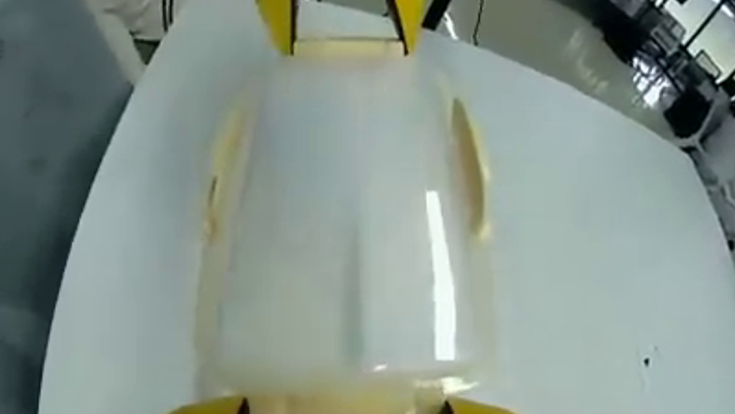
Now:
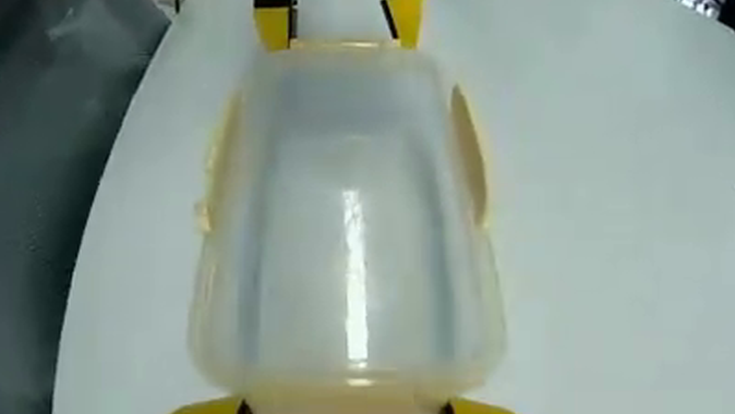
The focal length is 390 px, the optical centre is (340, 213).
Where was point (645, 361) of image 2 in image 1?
out of view
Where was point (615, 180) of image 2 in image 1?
[532, 360]
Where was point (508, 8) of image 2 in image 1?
[483, 140]
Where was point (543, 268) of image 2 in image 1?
out of view
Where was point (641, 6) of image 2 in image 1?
[607, 135]
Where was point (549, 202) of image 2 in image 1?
[469, 385]
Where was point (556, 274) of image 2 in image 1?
out of view
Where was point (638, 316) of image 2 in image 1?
out of view
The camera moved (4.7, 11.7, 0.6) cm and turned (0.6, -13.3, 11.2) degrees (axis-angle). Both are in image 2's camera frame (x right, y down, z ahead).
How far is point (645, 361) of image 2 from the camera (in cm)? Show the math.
Match in image 1: out of view, so can't triangulate
Estimated depth ≈ 17.1 cm
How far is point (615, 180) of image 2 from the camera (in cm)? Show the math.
Match in image 1: (532, 360)
Lens distortion: too large to triangulate
Estimated depth ≈ 24.3 cm
